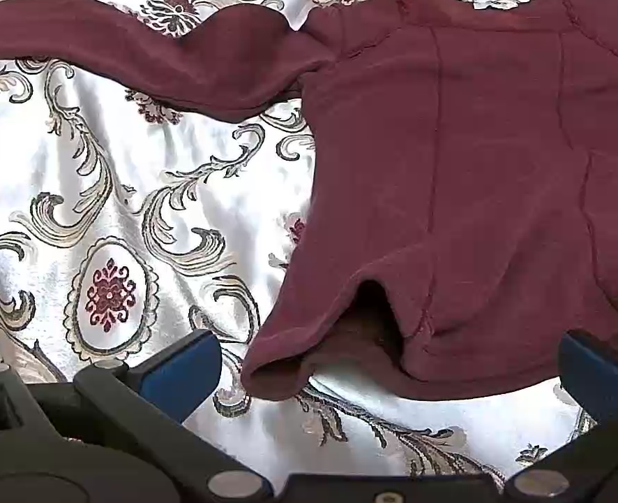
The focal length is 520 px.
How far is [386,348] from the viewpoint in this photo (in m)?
0.23

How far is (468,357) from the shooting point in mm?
235

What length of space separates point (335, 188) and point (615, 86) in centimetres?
30.7

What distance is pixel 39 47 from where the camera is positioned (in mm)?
392

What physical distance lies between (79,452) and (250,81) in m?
0.43

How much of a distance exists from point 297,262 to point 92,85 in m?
0.25

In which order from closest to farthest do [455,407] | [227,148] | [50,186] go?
[455,407] → [50,186] → [227,148]

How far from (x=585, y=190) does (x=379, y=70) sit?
23.2 centimetres

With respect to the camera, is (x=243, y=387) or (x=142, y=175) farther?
(x=142, y=175)

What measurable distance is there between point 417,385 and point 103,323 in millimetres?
171

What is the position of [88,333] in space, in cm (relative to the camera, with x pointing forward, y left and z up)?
(27.2, 12.4, -4.7)

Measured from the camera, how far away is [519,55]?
46.3 cm

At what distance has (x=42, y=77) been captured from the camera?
39.3cm

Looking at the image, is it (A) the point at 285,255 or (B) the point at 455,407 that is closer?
(B) the point at 455,407

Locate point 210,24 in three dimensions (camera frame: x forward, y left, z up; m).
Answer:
(0.454, 0.099, 0.209)

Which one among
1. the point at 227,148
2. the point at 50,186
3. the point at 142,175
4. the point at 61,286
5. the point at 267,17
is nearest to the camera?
the point at 61,286

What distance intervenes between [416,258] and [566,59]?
35.8 cm

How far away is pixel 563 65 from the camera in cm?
45.2

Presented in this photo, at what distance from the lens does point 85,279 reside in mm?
294

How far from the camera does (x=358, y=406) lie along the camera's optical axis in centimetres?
22.4

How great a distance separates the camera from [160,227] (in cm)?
35.1

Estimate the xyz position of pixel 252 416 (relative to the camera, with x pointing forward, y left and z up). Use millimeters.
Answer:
(228, 27, -74)

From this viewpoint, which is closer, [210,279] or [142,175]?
[210,279]
